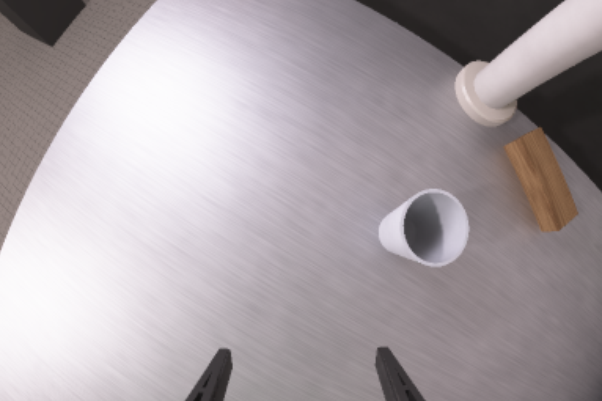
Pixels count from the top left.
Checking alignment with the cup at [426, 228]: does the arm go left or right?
right
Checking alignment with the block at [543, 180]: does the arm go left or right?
right
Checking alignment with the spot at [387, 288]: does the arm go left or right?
right
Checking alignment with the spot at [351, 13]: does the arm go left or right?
right
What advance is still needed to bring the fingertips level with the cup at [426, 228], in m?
0.212m
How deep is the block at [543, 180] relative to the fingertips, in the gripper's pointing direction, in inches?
9.1in
